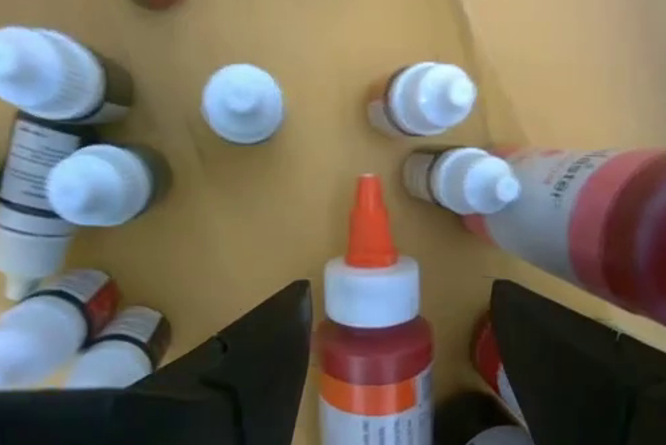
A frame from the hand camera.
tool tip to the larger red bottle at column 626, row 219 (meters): 0.05
